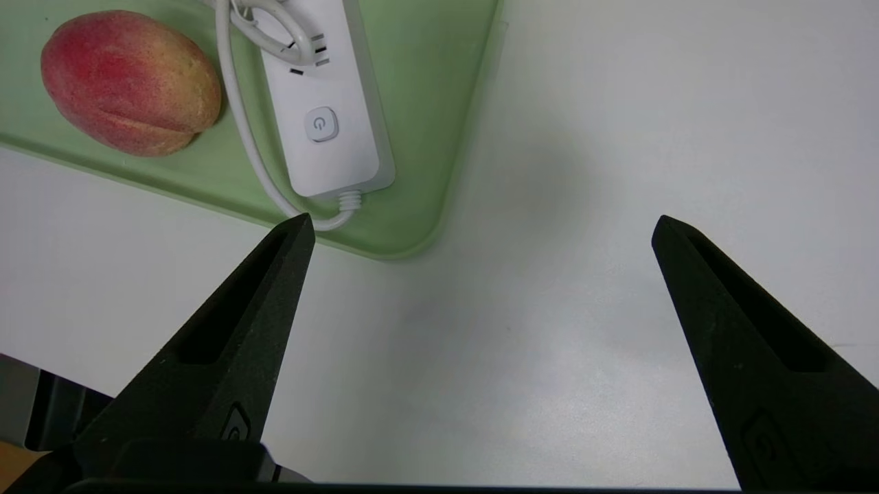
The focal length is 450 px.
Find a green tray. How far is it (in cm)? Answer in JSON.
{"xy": [426, 33], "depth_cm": 24.2}
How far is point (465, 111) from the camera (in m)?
0.24
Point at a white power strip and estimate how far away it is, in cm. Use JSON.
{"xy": [325, 93], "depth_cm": 22.1}
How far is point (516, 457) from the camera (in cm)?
24.5
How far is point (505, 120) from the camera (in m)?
0.24
